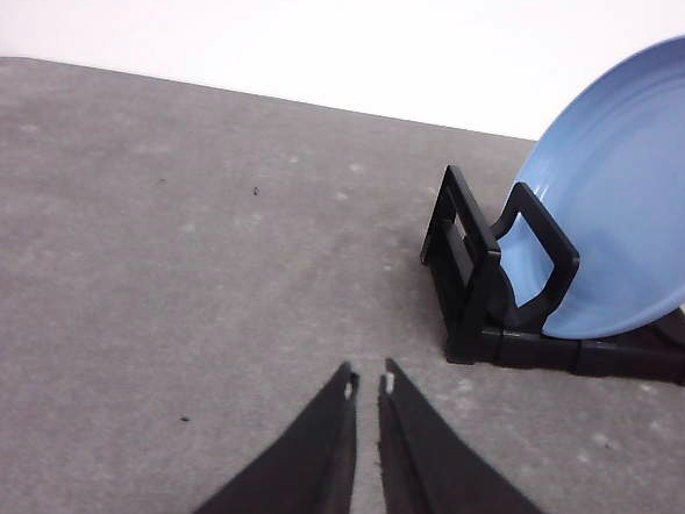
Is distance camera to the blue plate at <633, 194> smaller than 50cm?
Yep.
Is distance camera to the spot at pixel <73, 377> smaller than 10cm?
Nope.
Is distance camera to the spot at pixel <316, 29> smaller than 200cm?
Yep.
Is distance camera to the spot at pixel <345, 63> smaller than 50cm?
Nope.
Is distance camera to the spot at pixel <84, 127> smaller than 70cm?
Yep.
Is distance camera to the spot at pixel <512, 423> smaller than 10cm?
Nope.
